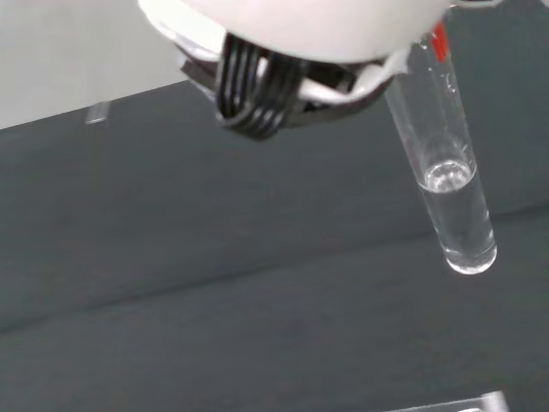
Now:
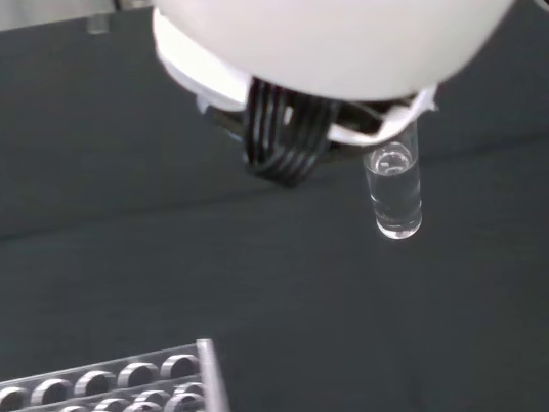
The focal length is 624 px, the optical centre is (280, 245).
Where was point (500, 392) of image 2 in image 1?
out of view
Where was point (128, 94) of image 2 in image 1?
[346, 123]
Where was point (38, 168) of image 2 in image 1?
[265, 203]
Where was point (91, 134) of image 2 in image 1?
[313, 166]
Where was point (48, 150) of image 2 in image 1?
[272, 184]
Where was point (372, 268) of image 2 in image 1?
out of view
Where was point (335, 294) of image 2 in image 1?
out of view
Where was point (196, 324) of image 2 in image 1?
[453, 370]
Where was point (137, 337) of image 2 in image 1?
[388, 383]
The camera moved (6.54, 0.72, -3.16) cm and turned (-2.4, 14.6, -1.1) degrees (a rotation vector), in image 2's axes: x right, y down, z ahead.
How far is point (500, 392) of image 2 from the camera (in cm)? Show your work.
Match in image 1: out of view, so can't triangulate
Depth by eye ≈ 41.0 cm
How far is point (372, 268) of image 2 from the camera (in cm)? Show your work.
Match in image 1: out of view, so can't triangulate
Depth by eye ≈ 47.9 cm
